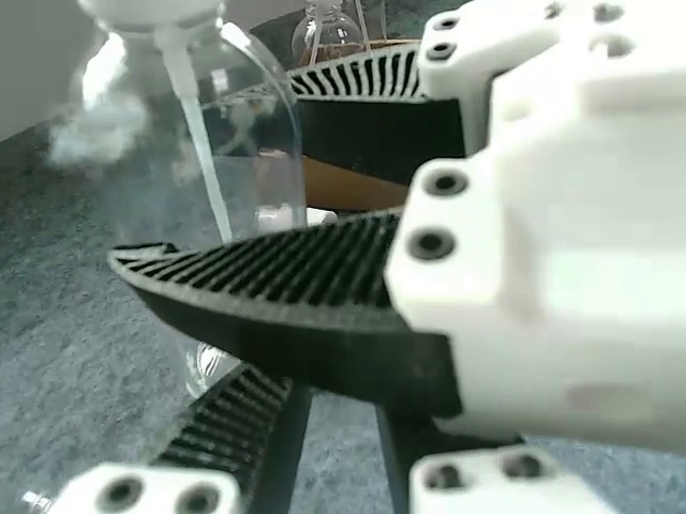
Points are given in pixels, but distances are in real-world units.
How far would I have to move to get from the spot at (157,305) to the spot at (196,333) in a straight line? 1.0 cm
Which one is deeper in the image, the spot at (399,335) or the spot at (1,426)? the spot at (1,426)
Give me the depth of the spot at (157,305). 9.5 cm
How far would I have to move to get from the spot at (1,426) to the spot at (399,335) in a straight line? 31.8 cm
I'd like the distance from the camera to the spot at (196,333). 9.2 cm
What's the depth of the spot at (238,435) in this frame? 8.9 cm
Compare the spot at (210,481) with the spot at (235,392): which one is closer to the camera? the spot at (210,481)
